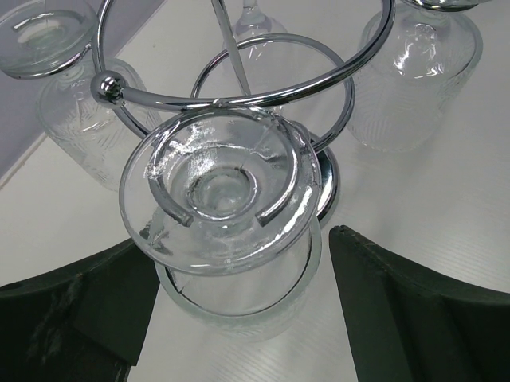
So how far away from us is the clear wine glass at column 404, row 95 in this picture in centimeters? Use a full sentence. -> The camera is separated from the clear wine glass at column 404, row 95 by 18.6 cm.
